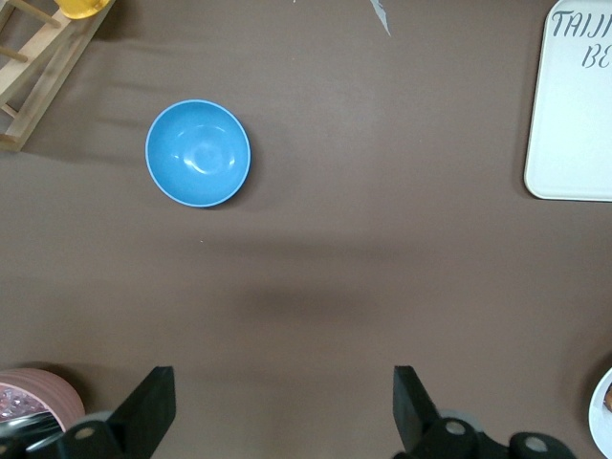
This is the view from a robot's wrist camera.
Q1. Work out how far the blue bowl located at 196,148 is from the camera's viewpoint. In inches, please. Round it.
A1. 20 inches.

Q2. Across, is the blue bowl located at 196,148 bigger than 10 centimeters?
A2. Yes.

